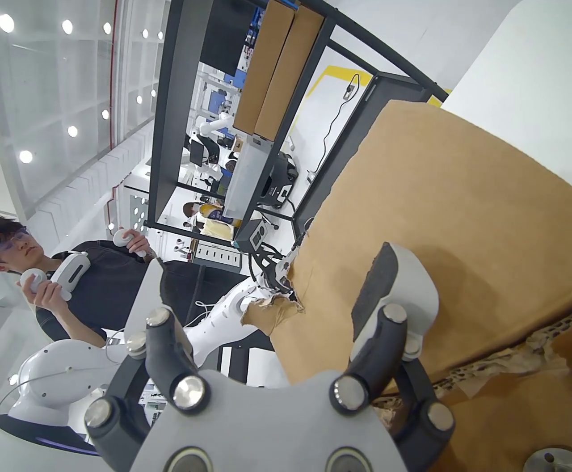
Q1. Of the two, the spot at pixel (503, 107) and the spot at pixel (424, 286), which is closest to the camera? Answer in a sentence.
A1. It looks like the spot at pixel (424, 286) is nearer.

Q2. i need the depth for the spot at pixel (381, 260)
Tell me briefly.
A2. Depth: 0.096 meters.

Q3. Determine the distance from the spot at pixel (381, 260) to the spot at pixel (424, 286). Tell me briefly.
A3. Around 0.020 meters.

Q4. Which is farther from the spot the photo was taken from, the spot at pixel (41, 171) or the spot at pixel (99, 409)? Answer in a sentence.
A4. The spot at pixel (41, 171) is the farther one.

